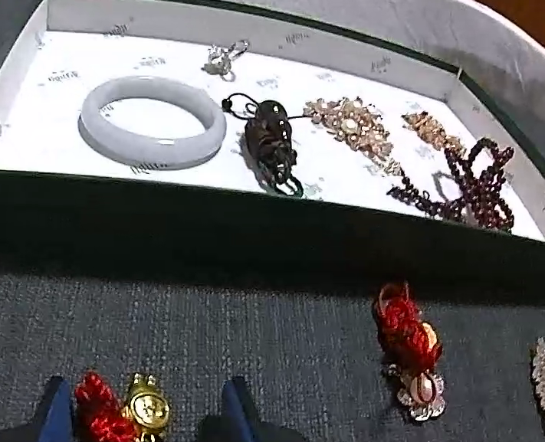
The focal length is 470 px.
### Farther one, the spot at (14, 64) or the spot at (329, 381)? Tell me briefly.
Looks like the spot at (14, 64).

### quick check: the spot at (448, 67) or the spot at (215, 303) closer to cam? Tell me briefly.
Should be the spot at (215, 303).

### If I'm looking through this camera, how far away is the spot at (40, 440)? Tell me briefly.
Its depth is about 7.8 centimeters.

